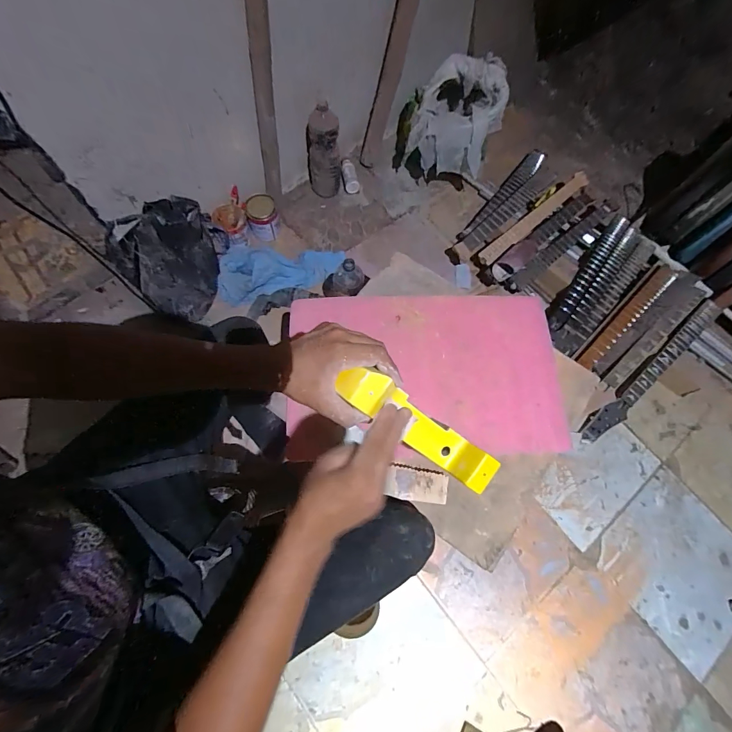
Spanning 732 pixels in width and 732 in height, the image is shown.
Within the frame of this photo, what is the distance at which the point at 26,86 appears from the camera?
74.2 centimetres

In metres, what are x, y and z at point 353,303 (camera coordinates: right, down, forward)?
(-0.025, -0.131, 0.767)

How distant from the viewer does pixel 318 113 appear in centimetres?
111.9

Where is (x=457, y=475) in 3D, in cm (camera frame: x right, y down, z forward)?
(10.5, 12.5, 40.8)

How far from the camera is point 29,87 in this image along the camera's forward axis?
2.447 ft

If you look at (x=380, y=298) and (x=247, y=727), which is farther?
(x=380, y=298)

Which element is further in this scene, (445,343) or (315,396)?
(445,343)

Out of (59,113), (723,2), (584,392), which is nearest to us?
(584,392)

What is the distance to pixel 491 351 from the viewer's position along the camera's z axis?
0.731m

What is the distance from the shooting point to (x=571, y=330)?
114.6 cm

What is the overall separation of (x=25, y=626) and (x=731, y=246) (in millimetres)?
1723

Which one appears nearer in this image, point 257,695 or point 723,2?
point 257,695

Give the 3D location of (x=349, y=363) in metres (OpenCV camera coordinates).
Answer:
(-0.016, -0.002, 0.357)

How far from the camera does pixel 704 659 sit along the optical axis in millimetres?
900

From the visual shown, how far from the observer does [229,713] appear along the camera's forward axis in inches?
11.57

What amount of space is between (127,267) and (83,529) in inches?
31.44

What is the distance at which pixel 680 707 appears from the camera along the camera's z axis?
86.8 centimetres

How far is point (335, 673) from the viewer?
2.833 ft

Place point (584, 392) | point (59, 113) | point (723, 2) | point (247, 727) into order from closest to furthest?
1. point (247, 727)
2. point (584, 392)
3. point (59, 113)
4. point (723, 2)

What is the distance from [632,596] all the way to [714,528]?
337 mm

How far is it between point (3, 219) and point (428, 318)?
1.526m

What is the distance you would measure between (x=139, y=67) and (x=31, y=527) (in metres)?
0.996

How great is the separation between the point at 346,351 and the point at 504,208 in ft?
3.953
